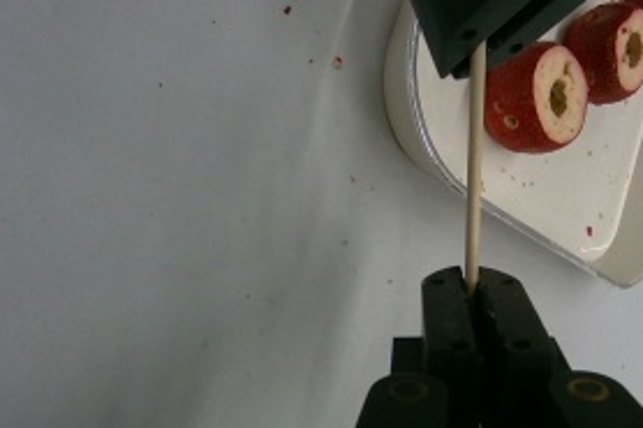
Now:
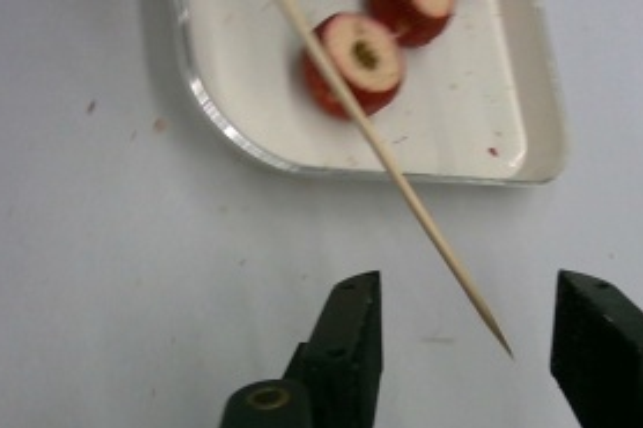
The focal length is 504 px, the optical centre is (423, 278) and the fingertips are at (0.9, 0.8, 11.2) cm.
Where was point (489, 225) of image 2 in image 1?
[552, 297]
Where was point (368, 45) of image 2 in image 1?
[566, 88]
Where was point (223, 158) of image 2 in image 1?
[379, 126]
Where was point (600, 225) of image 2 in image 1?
[628, 335]
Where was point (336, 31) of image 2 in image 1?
[551, 61]
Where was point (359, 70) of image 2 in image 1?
[549, 111]
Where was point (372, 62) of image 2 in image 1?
[561, 108]
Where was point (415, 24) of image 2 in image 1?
[601, 83]
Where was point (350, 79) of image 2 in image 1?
[539, 116]
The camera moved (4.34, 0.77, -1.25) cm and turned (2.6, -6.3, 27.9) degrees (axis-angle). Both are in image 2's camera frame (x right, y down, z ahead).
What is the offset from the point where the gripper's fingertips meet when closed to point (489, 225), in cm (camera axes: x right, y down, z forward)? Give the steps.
Same point in image 1: (552, 297)
Lens distortion: small
With the camera's turn undone = (552, 297) rotated by (-2.6, 6.3, -27.9) degrees = (610, 242)
Disparity in x = 610 − 489 = 121 px
Pixels from centre = 610 − 423 = 187 px
Depth = (focal length × move right − pixels from centre × move ahead) ÷ disparity = (504 × 4.34 − 187 × (-1.25)) ÷ 121 = (2187.36 − (-233.75)) ÷ 121 = 2421.11 ÷ 121 = 20.0 cm
Right of the camera = (x − centre x) × depth ÷ focal length = (489 − 423) × 20.0 ÷ 504 = 2.6 cm
Down from the camera = (y − centre y) × depth ÷ focal length = (225 − 278) × 20.0 ÷ 504 = -2.1 cm
Offset = (right, down, depth) − fingertips = (2.6, -2.1, 20.0) − (0.9, 0.8, 11.2) = (1.7, -2.9, 8.8) cm
Between the fingers? no
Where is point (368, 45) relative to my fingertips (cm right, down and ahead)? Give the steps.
Same point in image 1: (566, 88)
Lens distortion: small
With the camera's turn undone = (566, 88) rotated by (-2.6, 6.3, -27.9) degrees = (520, 50)
Disparity in x = 520 − 368 = 152 px
Pixels from centre = 520 − 423 = 97 px
Depth = (focal length × move right − pixels from centre × move ahead) ÷ disparity = (504 × 4.34 − 97 × (-1.25)) ÷ 152 = (2187.36 − (-121.25)) ÷ 152 = 2308.61 ÷ 152 = 15.2 cm
Right of the camera = (x − centre x) × depth ÷ focal length = (368 − 423) × 15.2 ÷ 504 = -1.7 cm
Down from the camera = (y − centre y) × depth ÷ focal length = (45 − 278) × 15.2 ÷ 504 = -7.0 cm
Offset = (right, down, depth) − fingertips = (-1.7, -7.0, 15.2) − (0.9, 0.8, 11.2) = (-2.6, -7.8, 4.0) cm
Between the fingers? no
